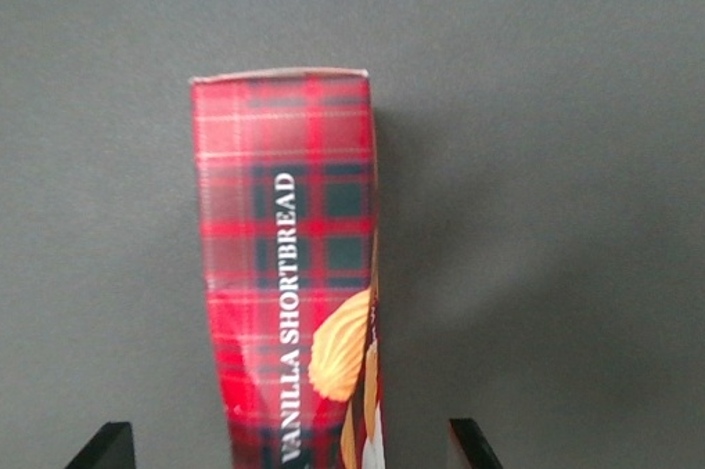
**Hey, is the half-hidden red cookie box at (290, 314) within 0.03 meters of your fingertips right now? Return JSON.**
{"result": false}

